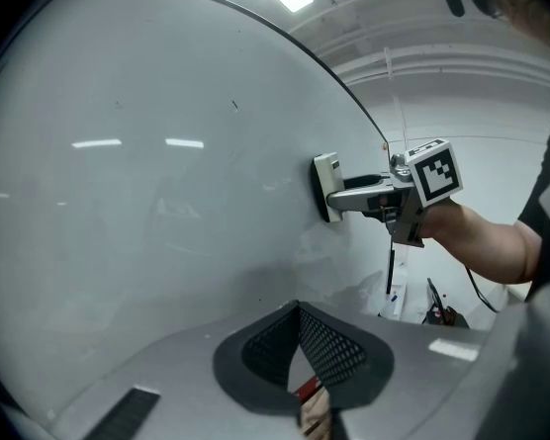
Relative to the camera, is the point at [270, 103] nearer than the point at [354, 146]? (Y/N)
Answer: Y
Relative to the camera, is the point at [325, 277] nearer than the point at [285, 347]? (Y/N)
Answer: N
Relative to the camera, is the point at [350, 298] nearer than the point at [333, 167]? (Y/N)
Answer: N
How far is the point at [302, 120] from where the picture was taken, in millimeters?
Answer: 234
